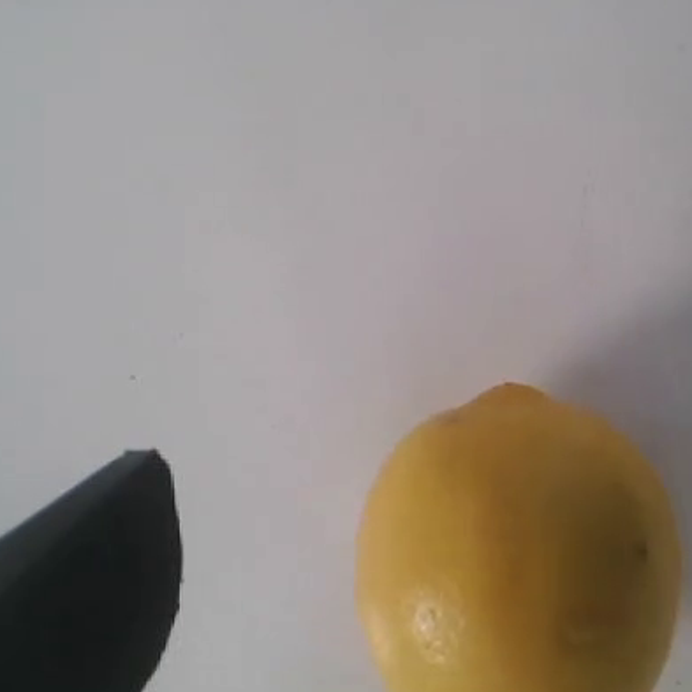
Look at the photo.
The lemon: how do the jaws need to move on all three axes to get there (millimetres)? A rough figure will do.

right: 7 / down: 17 / forward: 12

